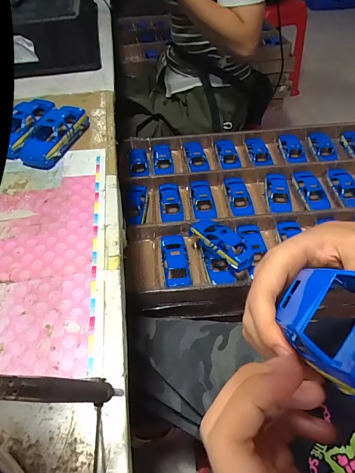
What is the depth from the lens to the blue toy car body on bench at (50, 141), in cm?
47.1
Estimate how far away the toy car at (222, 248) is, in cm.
58.7
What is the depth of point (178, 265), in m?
0.580
